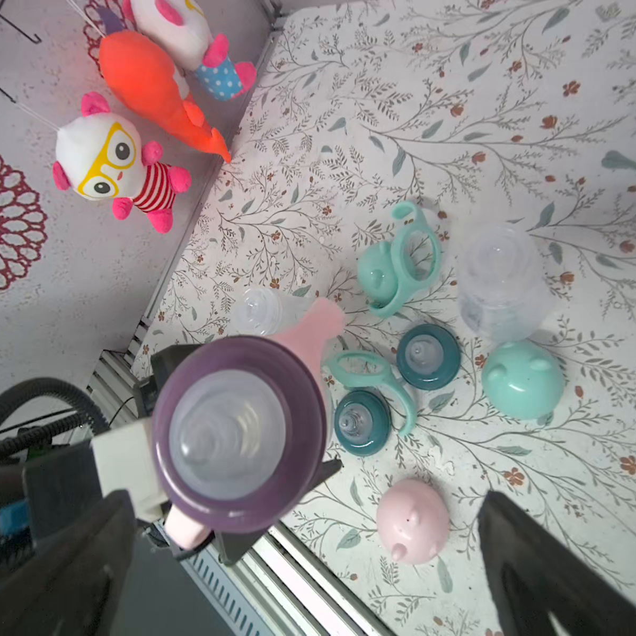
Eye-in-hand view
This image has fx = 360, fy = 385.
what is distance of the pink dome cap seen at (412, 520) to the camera ~32.2 centimetres
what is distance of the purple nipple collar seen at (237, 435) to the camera ~11.3 centimetres
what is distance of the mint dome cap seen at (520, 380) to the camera ~30.8 centimetres
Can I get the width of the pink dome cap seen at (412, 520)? ~7.1 centimetres
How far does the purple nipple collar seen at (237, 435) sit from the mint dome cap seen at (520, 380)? ~28.5 centimetres
